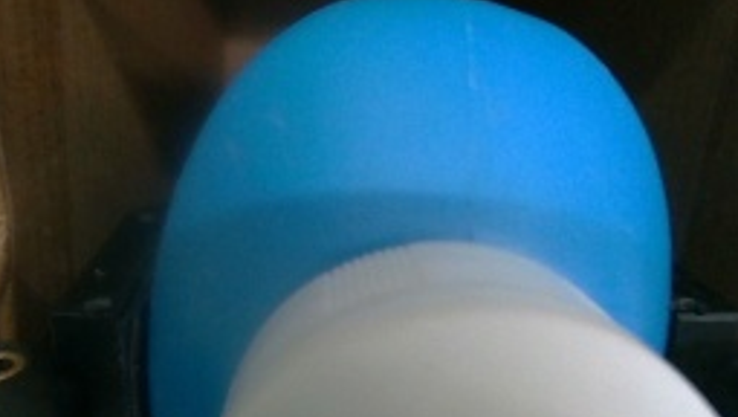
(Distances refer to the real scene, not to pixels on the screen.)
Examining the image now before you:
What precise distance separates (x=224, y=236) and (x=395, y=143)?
0.02 meters

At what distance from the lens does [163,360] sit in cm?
7.9

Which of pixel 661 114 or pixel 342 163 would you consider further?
pixel 661 114

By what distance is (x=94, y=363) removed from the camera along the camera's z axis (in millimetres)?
75

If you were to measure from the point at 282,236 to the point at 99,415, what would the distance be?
3.3 centimetres

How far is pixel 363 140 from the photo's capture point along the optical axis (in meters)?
0.07

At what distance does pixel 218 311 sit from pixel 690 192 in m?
0.07

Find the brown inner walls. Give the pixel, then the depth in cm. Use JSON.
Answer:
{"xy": [50, 73], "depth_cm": 7.9}

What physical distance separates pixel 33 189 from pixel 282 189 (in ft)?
0.10

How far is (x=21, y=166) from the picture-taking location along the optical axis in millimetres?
70

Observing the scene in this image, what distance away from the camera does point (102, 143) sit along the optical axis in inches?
3.68

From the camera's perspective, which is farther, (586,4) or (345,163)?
(586,4)

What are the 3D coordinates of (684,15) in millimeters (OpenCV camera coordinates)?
(50, -31, 106)

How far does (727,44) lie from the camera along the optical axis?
0.312 feet

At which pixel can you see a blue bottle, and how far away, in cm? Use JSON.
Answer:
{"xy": [412, 172], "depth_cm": 7.4}

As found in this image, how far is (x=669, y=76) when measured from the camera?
0.358ft

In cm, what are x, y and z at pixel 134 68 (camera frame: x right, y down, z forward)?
(-4.1, -2.5, 10.7)

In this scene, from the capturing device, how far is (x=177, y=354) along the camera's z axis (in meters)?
0.08
